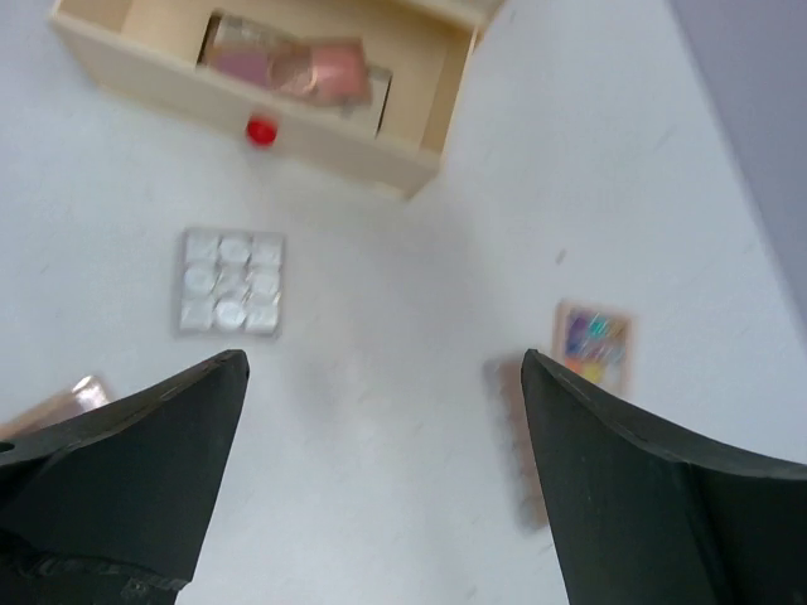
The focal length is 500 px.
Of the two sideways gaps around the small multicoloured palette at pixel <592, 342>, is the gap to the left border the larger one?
Yes.
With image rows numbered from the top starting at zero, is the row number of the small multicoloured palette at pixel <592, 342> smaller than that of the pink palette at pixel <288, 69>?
No.
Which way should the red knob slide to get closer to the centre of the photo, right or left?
Right.
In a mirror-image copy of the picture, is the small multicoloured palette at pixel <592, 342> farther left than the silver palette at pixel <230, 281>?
Yes.
